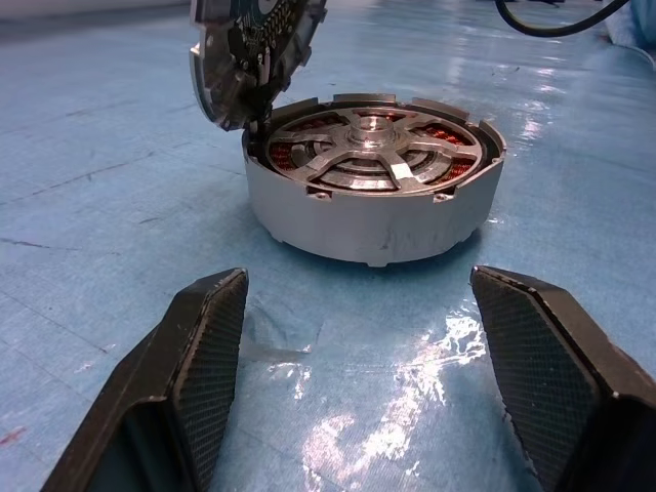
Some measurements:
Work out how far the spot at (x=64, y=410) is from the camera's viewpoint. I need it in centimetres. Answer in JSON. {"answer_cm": 9}
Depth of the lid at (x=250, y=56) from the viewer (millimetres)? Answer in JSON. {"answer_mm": 124}
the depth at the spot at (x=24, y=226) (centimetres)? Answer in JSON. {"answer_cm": 15}
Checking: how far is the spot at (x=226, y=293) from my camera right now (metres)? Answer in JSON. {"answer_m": 0.09}
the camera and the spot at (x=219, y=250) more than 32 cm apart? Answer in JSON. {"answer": false}
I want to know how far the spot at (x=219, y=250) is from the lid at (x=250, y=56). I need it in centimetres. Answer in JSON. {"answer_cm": 6}
